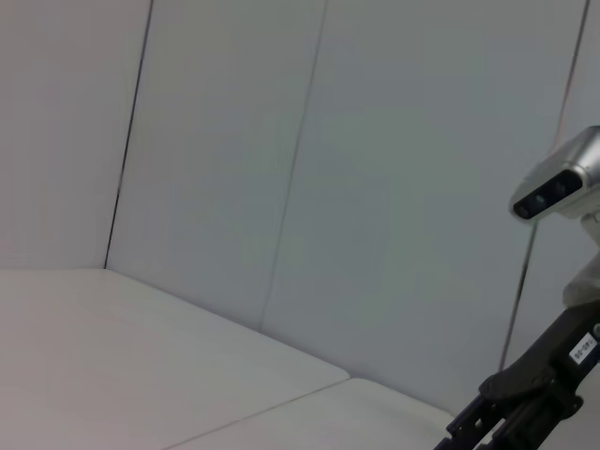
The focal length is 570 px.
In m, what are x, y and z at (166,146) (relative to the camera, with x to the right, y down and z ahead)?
(-0.244, -0.157, 1.092)

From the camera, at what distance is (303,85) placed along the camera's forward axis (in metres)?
0.95

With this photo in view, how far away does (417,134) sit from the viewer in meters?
0.84

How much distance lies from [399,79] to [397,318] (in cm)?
35.8

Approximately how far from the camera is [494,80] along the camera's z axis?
2.594ft

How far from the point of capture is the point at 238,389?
2.281ft

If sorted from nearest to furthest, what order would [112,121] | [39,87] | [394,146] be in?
[394,146], [39,87], [112,121]

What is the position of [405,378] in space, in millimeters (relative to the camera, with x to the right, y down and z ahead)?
(159, 215, 823)

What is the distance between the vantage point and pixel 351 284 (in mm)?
878

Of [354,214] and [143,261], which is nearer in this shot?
[354,214]

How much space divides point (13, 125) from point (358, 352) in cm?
66.6

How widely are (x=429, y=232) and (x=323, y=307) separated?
0.21 meters

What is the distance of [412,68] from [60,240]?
693mm

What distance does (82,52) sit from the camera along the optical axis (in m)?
1.02

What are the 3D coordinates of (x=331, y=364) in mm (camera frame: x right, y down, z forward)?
(57, 208, 879)

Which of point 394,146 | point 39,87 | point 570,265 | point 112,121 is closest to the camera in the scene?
point 570,265

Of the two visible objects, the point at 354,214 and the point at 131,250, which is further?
the point at 131,250

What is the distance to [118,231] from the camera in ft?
3.76

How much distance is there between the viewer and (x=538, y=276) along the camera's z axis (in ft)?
2.42

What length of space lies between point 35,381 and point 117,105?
644 mm

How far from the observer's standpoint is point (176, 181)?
107.6 centimetres

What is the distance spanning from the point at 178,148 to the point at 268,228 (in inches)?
10.05

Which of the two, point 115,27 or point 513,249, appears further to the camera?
point 115,27
